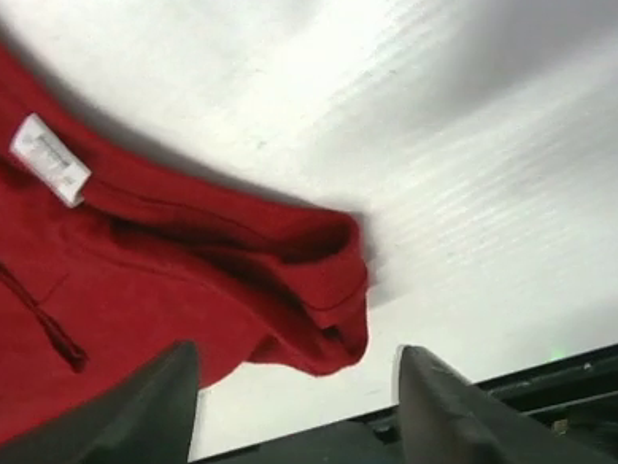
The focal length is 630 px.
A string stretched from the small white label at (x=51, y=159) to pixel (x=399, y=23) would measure 0.108 m.
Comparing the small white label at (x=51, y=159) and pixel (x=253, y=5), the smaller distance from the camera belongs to pixel (x=253, y=5).
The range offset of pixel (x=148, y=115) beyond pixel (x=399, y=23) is 0.034 m.
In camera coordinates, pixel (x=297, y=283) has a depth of 0.208 m.
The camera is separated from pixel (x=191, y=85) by 0.175 m.
